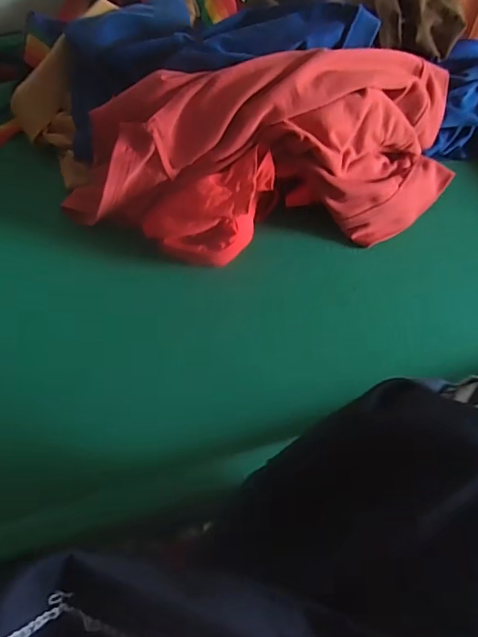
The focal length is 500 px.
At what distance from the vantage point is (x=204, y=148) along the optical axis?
0.45m

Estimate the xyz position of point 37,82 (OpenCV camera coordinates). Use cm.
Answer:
(-21.6, -25.2, 53.5)

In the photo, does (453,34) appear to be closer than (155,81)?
No

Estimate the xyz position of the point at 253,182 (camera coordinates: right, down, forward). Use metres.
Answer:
(0.013, -0.123, 0.453)

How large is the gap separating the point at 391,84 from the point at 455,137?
13.5cm

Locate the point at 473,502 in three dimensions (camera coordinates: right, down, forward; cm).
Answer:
(10.7, 8.4, 22.8)

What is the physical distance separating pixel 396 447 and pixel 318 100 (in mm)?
311

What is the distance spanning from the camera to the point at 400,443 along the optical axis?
0.843 feet

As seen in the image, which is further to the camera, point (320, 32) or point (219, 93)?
point (320, 32)

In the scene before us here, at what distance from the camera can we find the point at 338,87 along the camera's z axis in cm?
43.8

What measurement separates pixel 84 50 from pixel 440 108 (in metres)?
0.37

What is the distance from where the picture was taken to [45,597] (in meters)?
0.20

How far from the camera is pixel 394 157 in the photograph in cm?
52.1

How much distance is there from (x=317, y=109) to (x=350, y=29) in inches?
4.26

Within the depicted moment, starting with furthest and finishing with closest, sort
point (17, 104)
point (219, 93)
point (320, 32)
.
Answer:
1. point (17, 104)
2. point (320, 32)
3. point (219, 93)

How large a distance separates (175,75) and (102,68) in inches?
4.70

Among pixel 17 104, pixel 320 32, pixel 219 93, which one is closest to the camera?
pixel 219 93

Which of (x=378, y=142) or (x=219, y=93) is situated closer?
(x=219, y=93)

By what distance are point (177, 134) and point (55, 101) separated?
0.20 metres

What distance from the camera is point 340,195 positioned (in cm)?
46.5

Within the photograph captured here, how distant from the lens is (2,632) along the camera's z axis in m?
0.18

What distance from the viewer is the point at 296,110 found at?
1.427ft

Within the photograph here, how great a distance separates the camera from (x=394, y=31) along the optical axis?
49.4 centimetres
